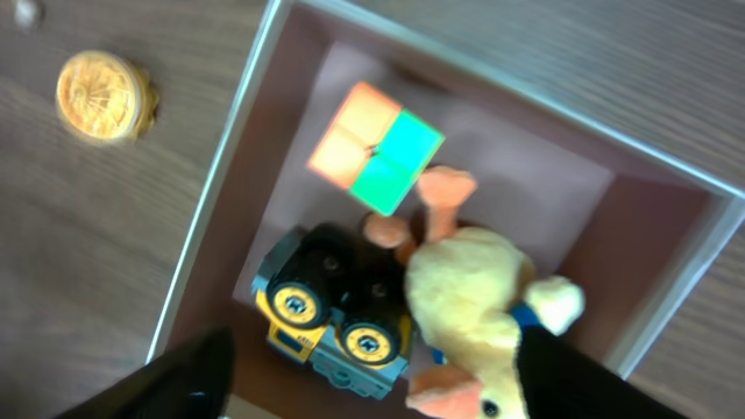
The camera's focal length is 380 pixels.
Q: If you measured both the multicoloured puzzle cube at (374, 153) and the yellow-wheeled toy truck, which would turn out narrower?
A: multicoloured puzzle cube
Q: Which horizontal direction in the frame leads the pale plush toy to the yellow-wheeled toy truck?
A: left
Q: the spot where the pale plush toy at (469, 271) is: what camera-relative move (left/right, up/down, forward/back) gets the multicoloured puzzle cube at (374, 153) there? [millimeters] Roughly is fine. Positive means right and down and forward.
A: [48, 59, 1]
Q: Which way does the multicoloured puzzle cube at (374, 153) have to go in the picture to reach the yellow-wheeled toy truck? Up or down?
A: down
